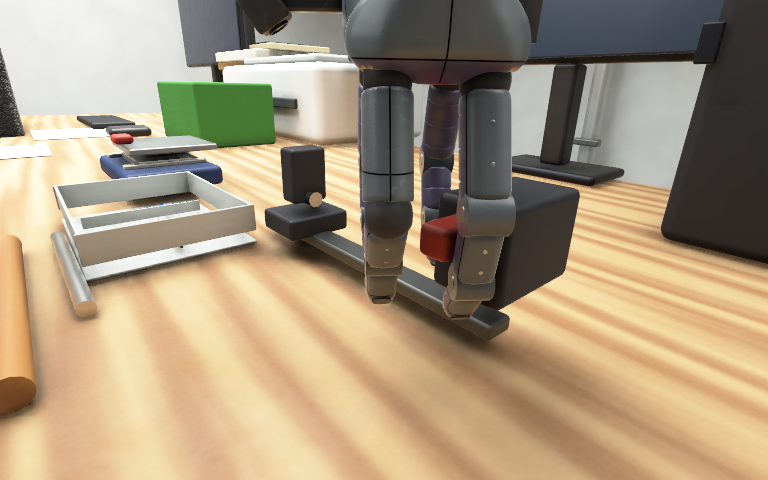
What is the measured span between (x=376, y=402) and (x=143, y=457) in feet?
0.391

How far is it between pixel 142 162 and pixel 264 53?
40.92 inches

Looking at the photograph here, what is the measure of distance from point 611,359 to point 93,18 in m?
3.505

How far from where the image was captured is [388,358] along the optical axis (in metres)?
0.272

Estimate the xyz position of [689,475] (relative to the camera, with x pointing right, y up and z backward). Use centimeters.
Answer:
(14.6, -11.3, -19.4)

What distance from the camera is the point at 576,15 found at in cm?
74.8

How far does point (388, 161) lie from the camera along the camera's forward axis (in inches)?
6.71

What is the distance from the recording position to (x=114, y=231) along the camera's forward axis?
360 mm

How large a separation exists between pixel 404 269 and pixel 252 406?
6.38 inches

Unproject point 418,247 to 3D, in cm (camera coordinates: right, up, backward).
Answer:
(3.9, -0.9, -46.1)

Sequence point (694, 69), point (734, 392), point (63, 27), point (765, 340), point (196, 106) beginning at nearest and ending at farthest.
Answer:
point (734, 392) → point (765, 340) → point (196, 106) → point (694, 69) → point (63, 27)

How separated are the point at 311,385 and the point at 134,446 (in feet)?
0.305

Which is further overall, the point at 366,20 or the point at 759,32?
the point at 759,32

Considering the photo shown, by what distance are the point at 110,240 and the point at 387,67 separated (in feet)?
1.053

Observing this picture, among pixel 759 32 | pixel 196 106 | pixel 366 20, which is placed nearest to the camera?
pixel 366 20

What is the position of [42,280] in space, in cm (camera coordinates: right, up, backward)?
(-30.9, -3.7, -36.7)

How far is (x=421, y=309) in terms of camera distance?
0.333 m

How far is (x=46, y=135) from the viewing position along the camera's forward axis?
4.167ft

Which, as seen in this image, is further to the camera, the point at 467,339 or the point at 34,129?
the point at 34,129

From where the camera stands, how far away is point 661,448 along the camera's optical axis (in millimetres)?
208

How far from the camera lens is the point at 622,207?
63.8 centimetres

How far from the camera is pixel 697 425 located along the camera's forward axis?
22.3 centimetres

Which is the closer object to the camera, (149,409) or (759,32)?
(149,409)
